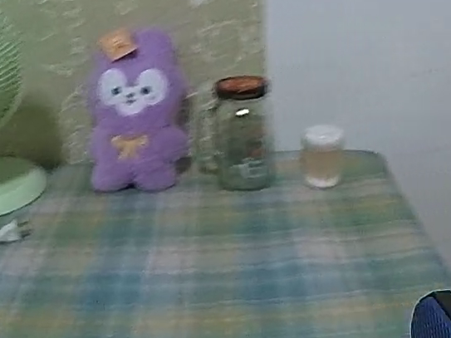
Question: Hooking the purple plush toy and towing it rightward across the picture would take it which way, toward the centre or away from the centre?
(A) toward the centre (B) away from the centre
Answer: (A) toward the centre

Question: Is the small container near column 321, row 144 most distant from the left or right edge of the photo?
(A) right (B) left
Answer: (B) left

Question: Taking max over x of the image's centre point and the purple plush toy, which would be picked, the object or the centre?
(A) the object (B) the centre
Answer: (B) the centre

